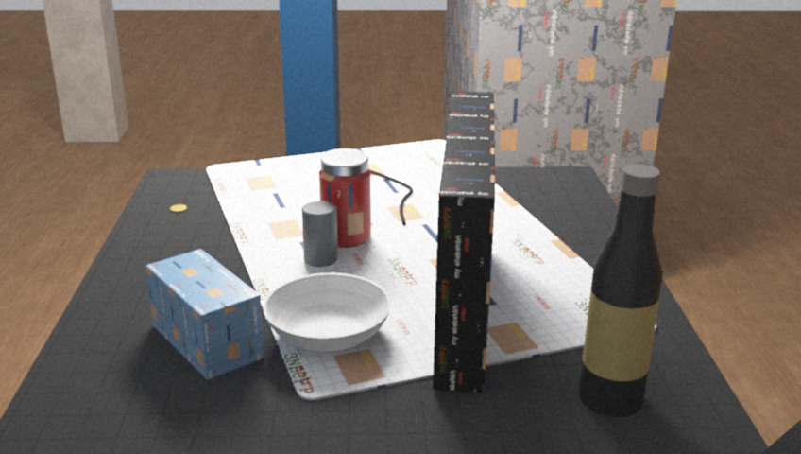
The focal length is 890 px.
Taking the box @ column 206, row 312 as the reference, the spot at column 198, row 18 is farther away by 441.9 centimeters.
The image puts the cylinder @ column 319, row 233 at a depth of 104.8 centimeters.
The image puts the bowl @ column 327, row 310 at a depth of 96.6 centimeters.
